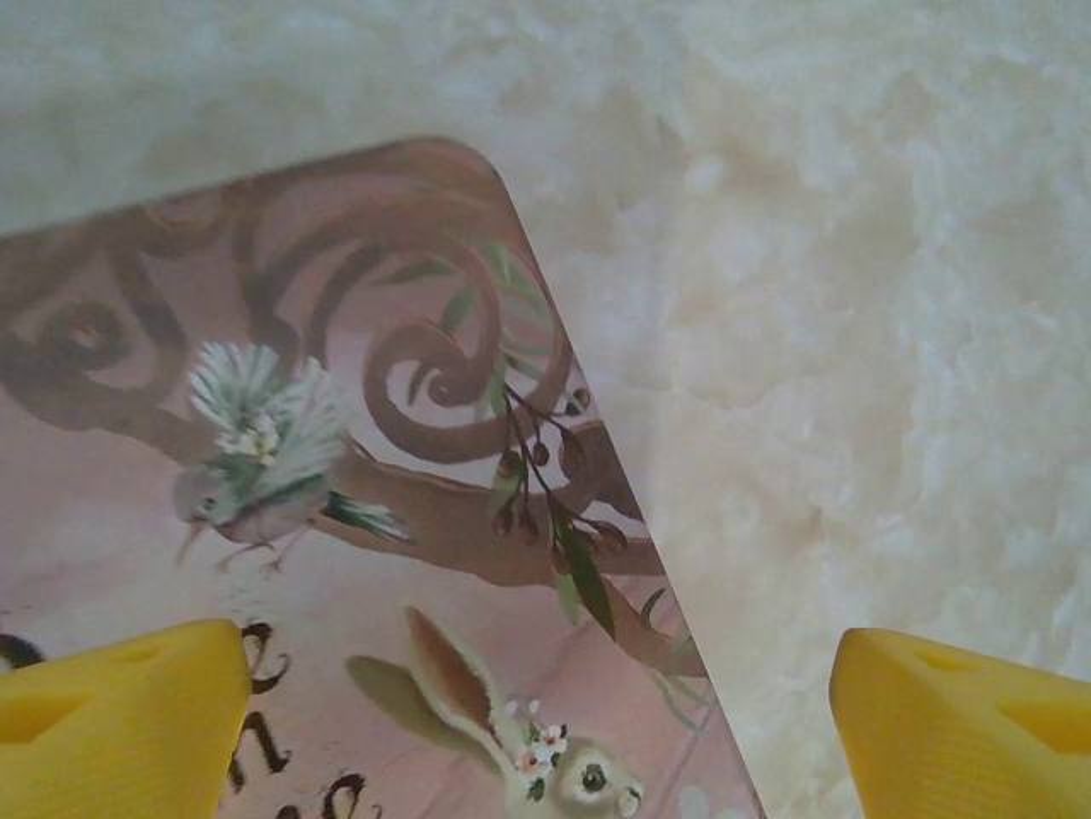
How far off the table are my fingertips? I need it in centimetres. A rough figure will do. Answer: The tips are 11 centimeters up.
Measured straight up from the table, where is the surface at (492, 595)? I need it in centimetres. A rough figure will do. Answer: Its height is 9 centimeters.
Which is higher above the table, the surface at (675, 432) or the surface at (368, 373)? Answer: It's the surface at (368, 373).
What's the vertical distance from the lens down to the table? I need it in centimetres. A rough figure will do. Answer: The camera is at 20 centimeters.
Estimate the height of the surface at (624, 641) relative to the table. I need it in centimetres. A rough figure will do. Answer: It's 9 centimeters up.
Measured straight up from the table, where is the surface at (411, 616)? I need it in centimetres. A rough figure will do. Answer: Its height is 9 centimeters.
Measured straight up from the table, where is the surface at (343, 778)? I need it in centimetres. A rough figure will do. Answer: Its height is 8 centimeters.
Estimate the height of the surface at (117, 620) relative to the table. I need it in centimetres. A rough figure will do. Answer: It's 8 centimeters up.
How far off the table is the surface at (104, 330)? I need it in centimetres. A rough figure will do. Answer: Its height is 9 centimeters.
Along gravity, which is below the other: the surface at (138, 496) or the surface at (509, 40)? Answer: It's the surface at (509, 40).
